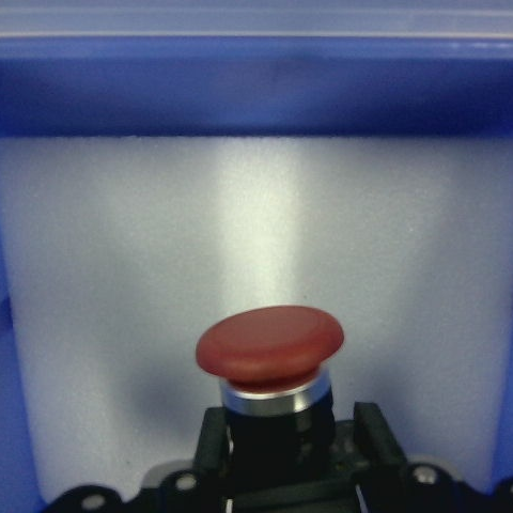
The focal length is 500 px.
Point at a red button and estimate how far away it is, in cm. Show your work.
Location: (271, 347)
Edges: (196, 355), (342, 341)
Span in pixels = √((342 − 196)² + (355 − 341)²) = 147 px
Physical span ≈ 4.1 cm
Distance from the camera = focal length × physical span / span in pixels = 500 × 4.1 / 147 = 13.9 cm
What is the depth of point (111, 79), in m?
0.13
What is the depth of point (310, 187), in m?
0.16
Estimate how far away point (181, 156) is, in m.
0.16
